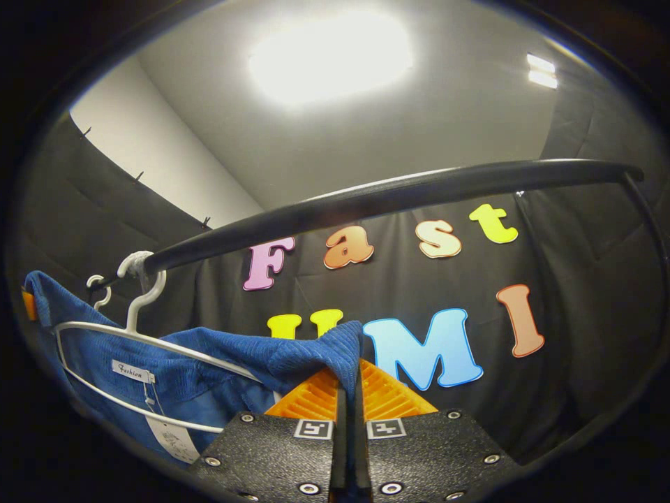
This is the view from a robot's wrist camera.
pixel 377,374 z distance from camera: 0.11 m
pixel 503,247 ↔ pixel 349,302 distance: 0.66 m
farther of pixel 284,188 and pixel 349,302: pixel 284,188
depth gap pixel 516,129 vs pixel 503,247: 0.70 m
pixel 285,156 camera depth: 2.28 m
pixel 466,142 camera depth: 1.80 m
